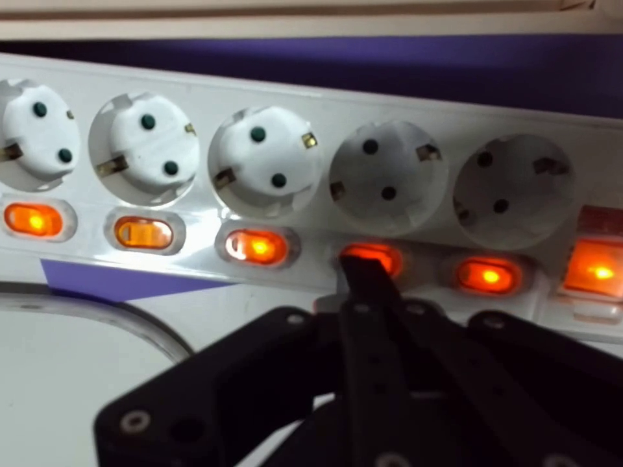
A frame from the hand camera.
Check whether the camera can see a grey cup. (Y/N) N
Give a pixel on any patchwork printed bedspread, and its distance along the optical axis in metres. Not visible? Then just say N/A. N/A
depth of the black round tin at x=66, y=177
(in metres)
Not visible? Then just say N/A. N/A
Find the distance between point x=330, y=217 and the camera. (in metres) around 0.170m
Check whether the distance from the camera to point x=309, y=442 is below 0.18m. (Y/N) Y
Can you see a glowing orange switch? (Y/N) Y
